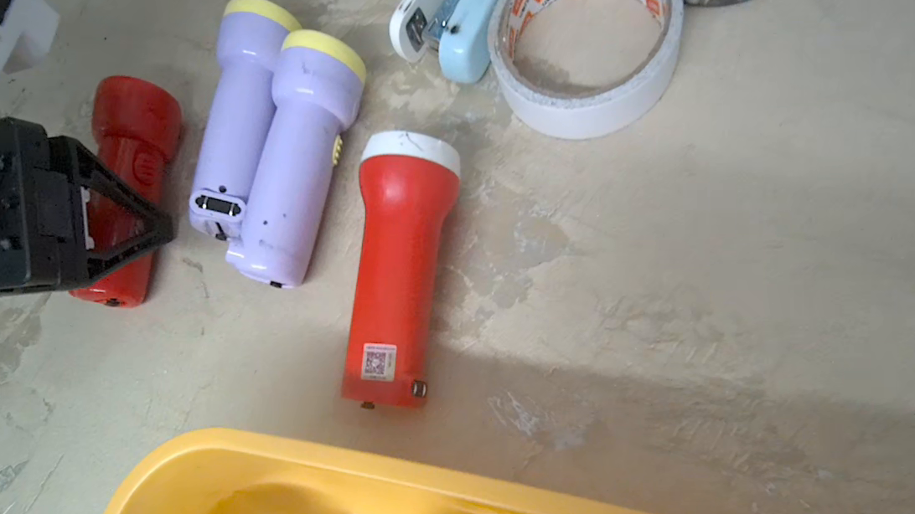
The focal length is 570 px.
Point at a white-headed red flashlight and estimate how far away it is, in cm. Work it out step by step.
Position in the image: (403, 251)
Edges: (391, 406), (412, 133)
Apparent span = √((412 − 391)² + (406 − 133)²) = 274 px
True span ≈ 11.4 cm
Distance = focal length × true span / apparent span = 570 × 11.4 / 274 = 23.7 cm
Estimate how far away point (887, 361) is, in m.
0.222
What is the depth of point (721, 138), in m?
0.262
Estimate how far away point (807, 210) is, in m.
0.244
